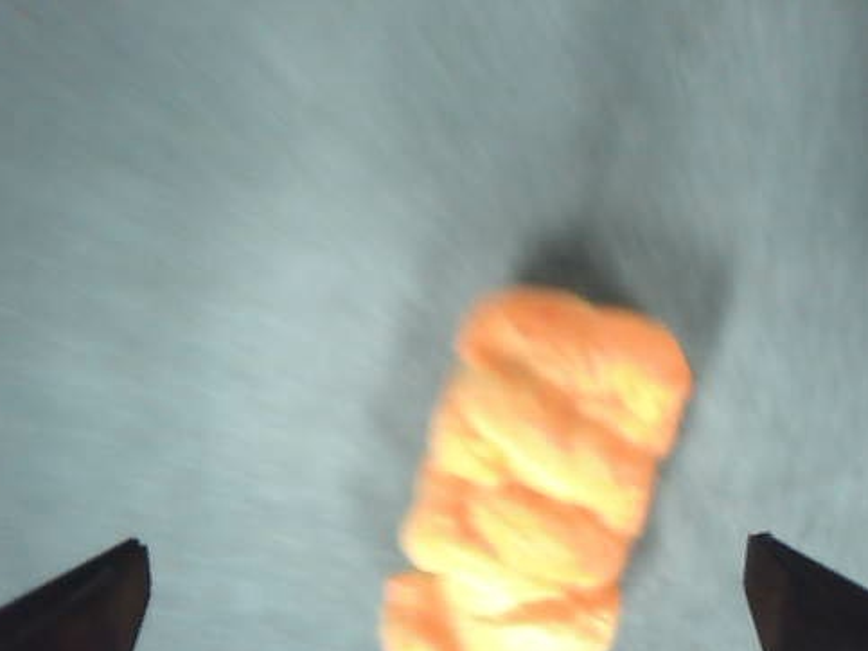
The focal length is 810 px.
Distance from the end of the fingers to the bread located at (541, 500), please. Report lengths in centimetres.

Close to 6.9 centimeters.

